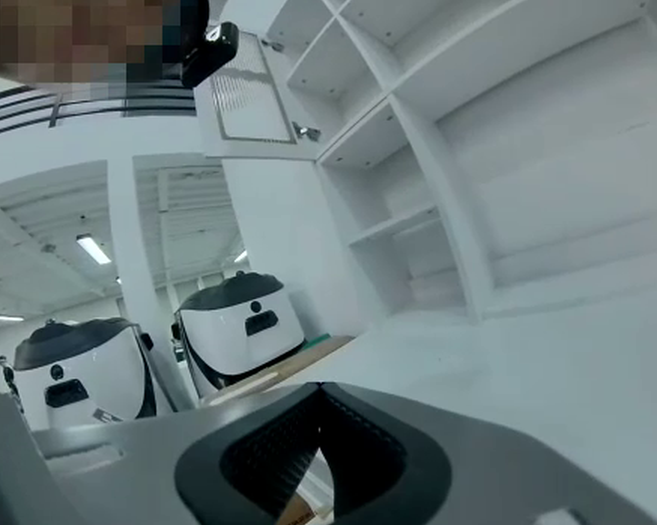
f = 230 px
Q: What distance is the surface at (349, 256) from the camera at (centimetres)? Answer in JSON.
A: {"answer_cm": 59.0}
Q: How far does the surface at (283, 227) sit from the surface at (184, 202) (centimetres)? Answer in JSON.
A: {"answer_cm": 218.2}
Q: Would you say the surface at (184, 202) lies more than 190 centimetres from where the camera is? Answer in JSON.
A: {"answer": true}
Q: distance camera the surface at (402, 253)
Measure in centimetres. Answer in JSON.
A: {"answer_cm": 71.4}
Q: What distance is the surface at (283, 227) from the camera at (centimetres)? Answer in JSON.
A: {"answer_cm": 125.3}
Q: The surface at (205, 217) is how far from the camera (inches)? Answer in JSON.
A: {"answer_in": 126.4}
